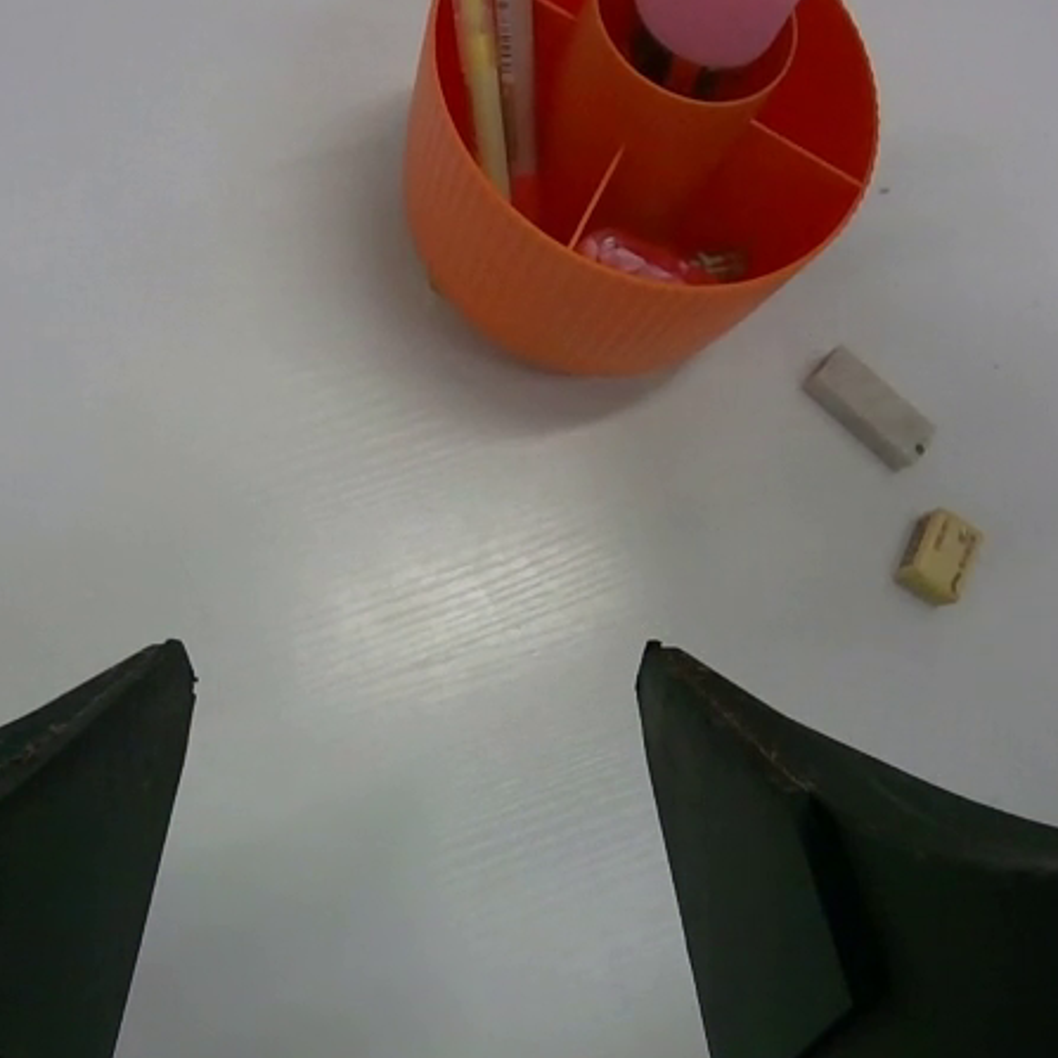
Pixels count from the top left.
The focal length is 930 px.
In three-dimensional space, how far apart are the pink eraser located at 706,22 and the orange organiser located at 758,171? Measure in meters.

0.070m.

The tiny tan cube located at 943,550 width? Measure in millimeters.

26mm.

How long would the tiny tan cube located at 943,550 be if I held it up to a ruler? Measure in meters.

0.036m.

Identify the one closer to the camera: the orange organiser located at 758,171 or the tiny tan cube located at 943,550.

The orange organiser.

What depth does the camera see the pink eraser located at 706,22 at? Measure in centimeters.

24.3cm.

